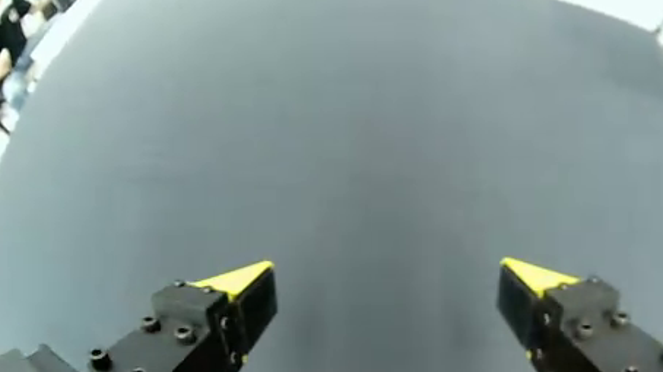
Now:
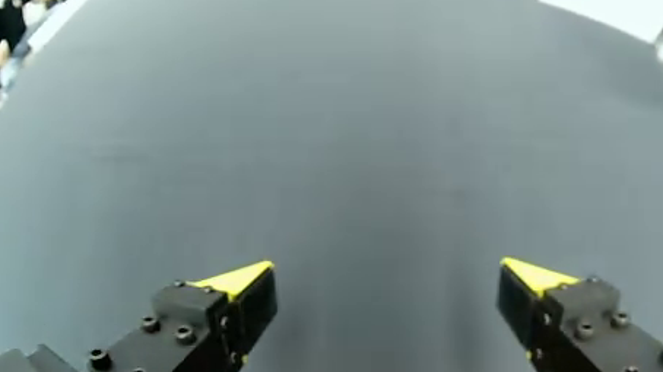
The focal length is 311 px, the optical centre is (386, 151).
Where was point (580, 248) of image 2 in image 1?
[583, 242]
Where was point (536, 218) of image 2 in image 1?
[542, 215]
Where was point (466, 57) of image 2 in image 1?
[473, 60]
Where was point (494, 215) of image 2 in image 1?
[503, 214]
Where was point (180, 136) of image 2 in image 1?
[203, 153]
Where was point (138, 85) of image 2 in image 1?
[153, 102]
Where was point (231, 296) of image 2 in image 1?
on the gripper
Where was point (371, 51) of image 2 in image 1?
[381, 58]
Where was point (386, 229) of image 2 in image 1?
[406, 233]
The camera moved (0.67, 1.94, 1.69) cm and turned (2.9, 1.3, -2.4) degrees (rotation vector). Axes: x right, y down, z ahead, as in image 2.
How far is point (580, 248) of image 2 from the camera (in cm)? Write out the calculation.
In image 1: (583, 242)
Lens distortion: too large to triangulate
Depth by eye ≈ 20.2 cm
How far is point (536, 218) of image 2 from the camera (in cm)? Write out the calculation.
In image 1: (542, 215)
Lens distortion: too large to triangulate
Depth by eye ≈ 21.5 cm
